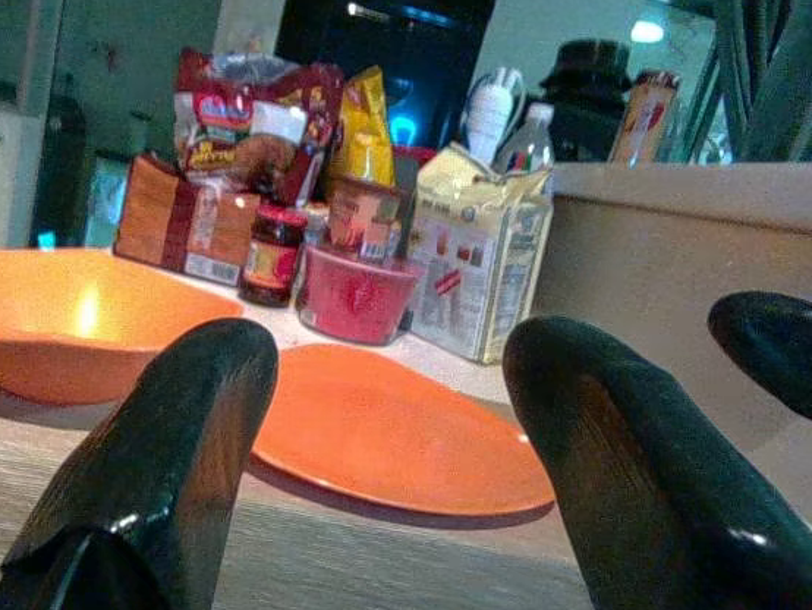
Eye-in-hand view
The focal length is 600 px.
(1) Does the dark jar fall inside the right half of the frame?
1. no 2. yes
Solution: 1
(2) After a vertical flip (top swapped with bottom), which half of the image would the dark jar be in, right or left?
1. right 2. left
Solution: 2
